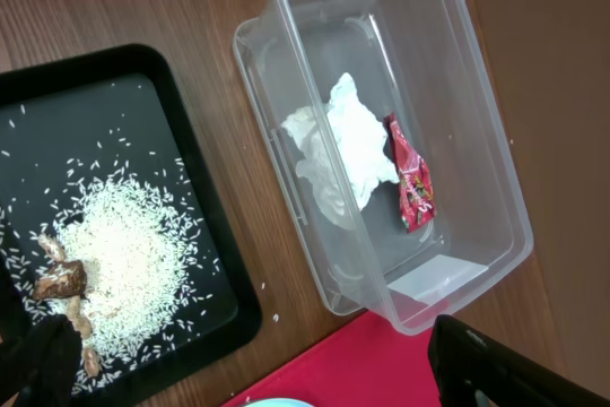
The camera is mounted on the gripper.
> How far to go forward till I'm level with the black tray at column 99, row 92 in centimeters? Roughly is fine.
around 26 cm
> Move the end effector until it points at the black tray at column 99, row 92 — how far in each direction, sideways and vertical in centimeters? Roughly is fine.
left: 14 cm, up: 2 cm
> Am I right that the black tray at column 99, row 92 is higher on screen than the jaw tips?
yes
